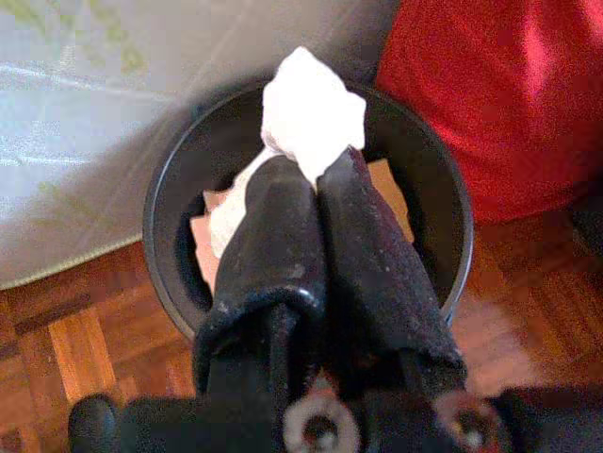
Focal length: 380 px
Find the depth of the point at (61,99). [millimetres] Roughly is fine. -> 298 millimetres
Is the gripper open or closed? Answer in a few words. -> Closed, or nearly so
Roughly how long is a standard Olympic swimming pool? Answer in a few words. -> 50 metres
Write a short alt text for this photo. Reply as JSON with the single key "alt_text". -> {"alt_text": "Robot gripper holding a crumpled white item above a round dark container on a wooden floor"}
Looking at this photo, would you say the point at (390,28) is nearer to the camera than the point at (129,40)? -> nope
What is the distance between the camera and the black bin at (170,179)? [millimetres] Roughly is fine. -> 352 millimetres
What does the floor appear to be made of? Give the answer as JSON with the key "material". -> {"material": "wood"}
